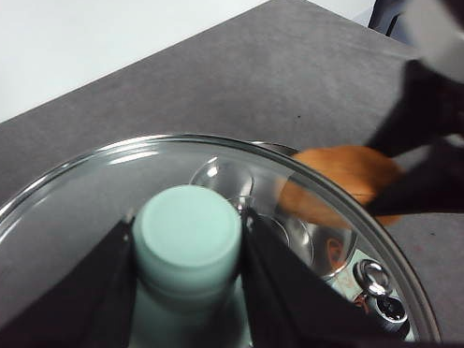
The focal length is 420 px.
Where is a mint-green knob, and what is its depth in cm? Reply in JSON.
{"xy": [186, 228], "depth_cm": 10.8}
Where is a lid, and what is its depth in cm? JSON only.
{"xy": [53, 222], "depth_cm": 16.1}
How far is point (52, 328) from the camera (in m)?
0.070
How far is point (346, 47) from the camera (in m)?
0.870
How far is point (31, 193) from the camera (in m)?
0.166
